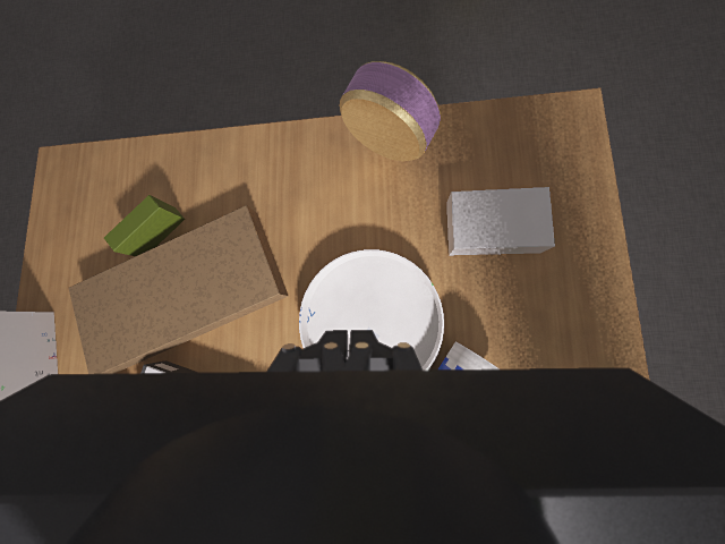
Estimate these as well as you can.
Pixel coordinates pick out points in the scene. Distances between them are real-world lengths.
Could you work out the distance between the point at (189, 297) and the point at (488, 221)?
0.28 m
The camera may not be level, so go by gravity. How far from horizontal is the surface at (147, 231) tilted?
90 degrees
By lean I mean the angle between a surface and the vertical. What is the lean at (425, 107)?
40 degrees
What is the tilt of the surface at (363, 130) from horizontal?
90 degrees
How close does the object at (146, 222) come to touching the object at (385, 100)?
0.19 m
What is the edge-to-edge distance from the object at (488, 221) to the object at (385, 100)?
0.04 m
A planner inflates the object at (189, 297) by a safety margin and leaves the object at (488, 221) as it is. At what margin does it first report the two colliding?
0.16 m
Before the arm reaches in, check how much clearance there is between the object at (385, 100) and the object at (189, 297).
0.12 m
